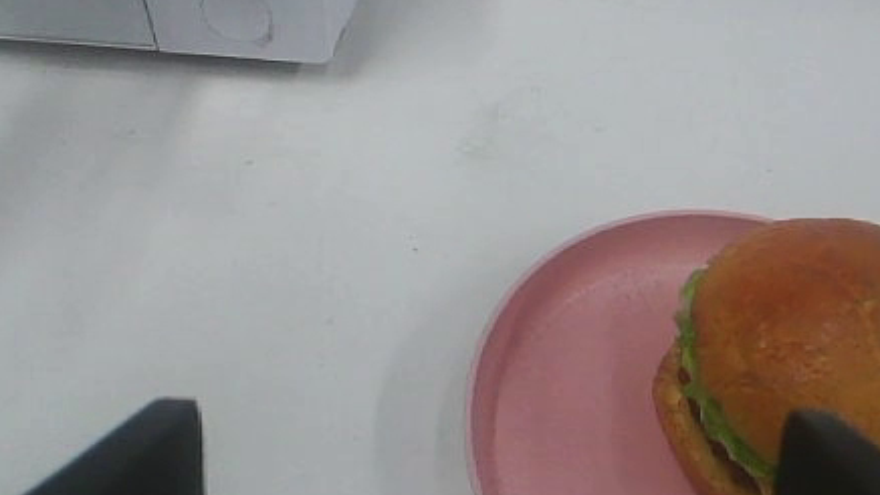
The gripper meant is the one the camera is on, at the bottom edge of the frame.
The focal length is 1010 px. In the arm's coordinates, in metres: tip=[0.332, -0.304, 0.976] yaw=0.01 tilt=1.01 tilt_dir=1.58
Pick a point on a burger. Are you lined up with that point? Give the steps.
Burger: at (836, 352)
Spot straight below the gripper: below the image
Gap right in the image ≈ 0.104 m
Gap up in the image ≈ 0.100 m
Image right, in the arm's axes = (cos(yaw), sin(yaw)) = (cos(0.01), sin(0.01)) = (1.000, 0.010)
Image up, in the arm's axes = (-sin(yaw), cos(yaw)) = (-0.010, 1.000)
Move = gap right · image right + gap up · image up = 0.104 · (1.000, 0.010) + 0.100 · (-0.010, 1.000) = (0.103, 0.101) m
Target = tip + move = (0.332, -0.304) + (0.103, 0.101) = (0.435, -0.203) m
Distance to move = √(0.103² + 0.101²) = 0.144 m
Lined up (within 0.02 m)? 0.144 ≥ 0.02, so no
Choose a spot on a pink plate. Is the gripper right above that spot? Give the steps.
Pink plate: at (580, 435)
Spot straight below the gripper: below the image
Gap right in the image ≈ 0.037 m
Gap up in the image ≈ 0.118 m
Image right, in the arm's axes = (cos(yaw), sin(yaw)) = (cos(0.01), sin(0.01)) = (1.000, 0.010)
Image up, in the arm's axes = (-sin(yaw), cos(yaw)) = (-0.010, 1.000)
Move = gap right · image right + gap up · image up = 0.037 · (1.000, 0.010) + 0.118 · (-0.010, 1.000) = (0.036, 0.118) m
Target = tip + move = (0.332, -0.304) + (0.036, 0.118) = (0.368, -0.186) m
Distance to move = √(0.036² + 0.118²) = 0.123 m
Lined up (within 0.02 m)? 0.123 ≥ 0.02, so no
